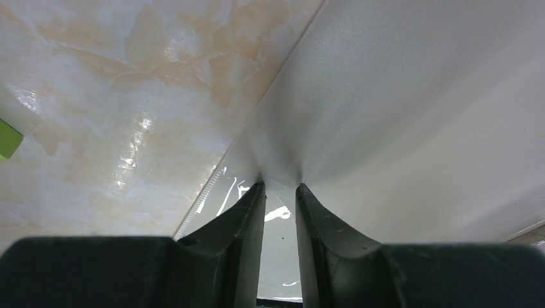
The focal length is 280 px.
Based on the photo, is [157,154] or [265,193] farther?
[265,193]

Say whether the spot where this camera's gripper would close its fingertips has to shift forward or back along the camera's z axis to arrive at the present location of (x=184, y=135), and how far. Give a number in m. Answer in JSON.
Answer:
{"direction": "back", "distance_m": 0.029}

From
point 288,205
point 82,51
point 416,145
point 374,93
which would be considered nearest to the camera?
point 82,51

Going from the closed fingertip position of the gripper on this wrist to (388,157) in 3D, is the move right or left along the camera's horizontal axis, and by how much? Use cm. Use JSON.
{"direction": "right", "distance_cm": 5.8}

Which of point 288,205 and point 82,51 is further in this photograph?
point 288,205

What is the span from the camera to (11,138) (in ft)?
0.35

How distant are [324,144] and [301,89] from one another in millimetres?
34

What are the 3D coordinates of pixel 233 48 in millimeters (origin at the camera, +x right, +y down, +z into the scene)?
(-15, -36, 95)

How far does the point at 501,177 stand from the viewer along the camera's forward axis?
0.551 ft

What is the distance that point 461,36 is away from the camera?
3.93 inches

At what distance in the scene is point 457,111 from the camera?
0.13 metres

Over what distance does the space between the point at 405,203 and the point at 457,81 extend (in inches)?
3.53

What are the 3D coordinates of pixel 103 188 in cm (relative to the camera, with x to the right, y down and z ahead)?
(-8.7, 1.8, 13.9)

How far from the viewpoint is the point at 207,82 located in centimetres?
10.3

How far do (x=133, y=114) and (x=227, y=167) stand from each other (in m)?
0.05

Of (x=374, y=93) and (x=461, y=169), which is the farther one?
(x=461, y=169)

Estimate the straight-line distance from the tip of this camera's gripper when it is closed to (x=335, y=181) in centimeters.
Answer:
3.3

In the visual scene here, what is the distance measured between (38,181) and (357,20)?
0.16 meters

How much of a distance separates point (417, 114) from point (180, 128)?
0.10 metres

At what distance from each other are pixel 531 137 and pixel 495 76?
2.26 inches

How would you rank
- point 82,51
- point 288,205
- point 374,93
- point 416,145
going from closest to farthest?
1. point 82,51
2. point 374,93
3. point 416,145
4. point 288,205

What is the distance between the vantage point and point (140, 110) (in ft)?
0.35

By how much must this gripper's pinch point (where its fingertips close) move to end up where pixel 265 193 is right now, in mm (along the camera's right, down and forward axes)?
(-6, 2, 1)

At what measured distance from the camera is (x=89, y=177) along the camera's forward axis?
13.1 cm

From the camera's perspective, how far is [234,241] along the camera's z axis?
0.07 meters

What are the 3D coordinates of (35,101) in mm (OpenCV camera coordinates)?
(-89, -19, 100)

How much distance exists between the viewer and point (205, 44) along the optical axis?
0.09 m
